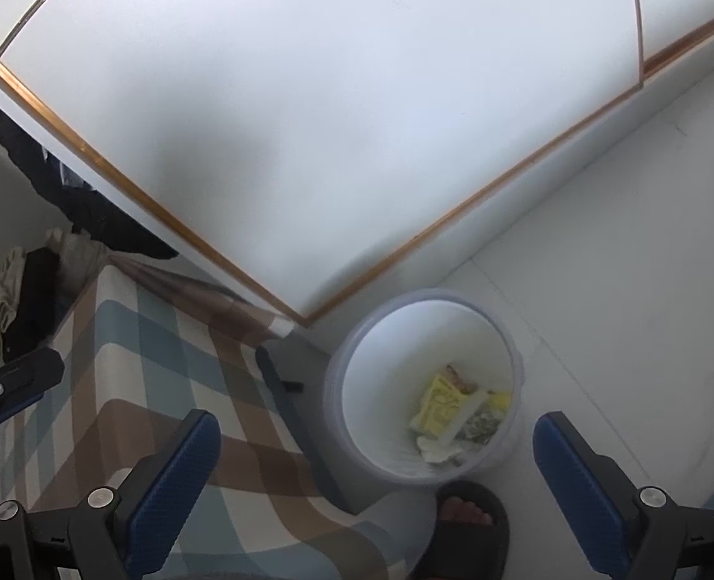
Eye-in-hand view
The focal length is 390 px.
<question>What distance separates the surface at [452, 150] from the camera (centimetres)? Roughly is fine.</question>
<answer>48</answer>
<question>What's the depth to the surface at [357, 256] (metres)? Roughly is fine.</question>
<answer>0.55</answer>
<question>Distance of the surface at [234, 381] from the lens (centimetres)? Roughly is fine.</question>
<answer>46</answer>
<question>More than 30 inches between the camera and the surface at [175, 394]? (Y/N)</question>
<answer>N</answer>
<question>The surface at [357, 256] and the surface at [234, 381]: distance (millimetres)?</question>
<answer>241</answer>
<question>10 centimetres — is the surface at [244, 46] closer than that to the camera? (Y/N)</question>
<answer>N</answer>
